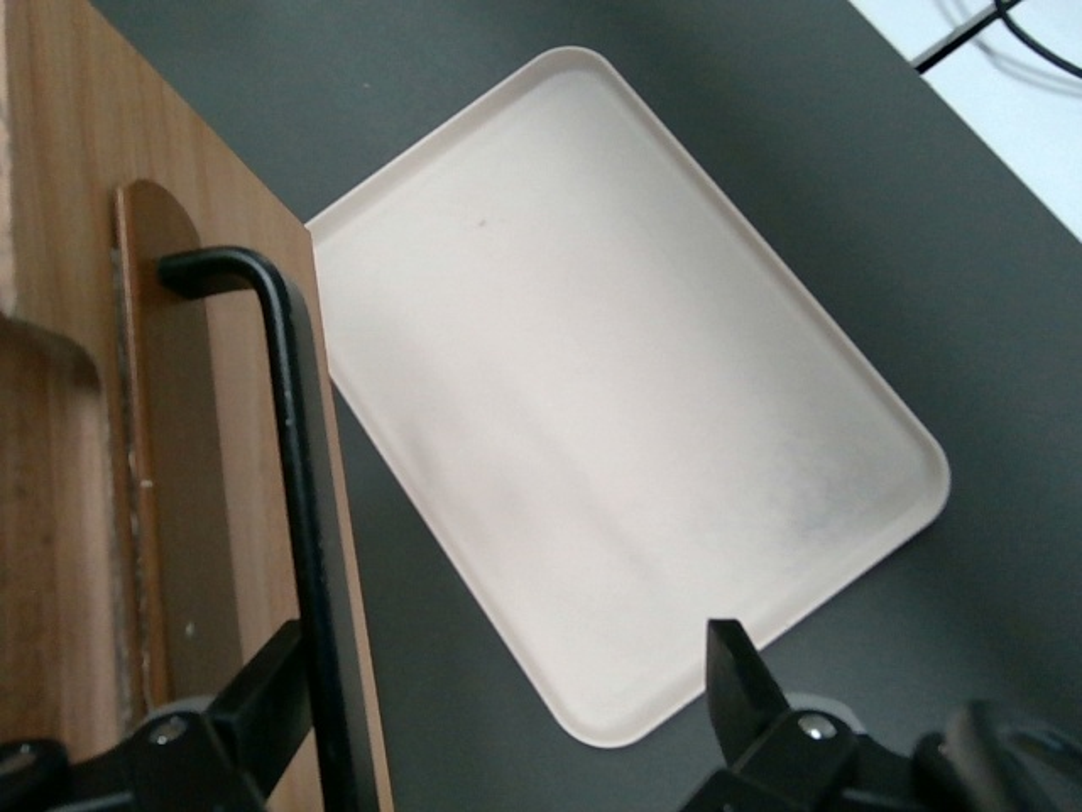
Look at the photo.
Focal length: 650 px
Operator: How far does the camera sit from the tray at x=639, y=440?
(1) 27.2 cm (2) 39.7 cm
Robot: 2
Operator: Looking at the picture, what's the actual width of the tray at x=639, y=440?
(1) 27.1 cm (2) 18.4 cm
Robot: 1
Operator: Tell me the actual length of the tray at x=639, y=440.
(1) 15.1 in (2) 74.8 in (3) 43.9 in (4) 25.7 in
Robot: 1
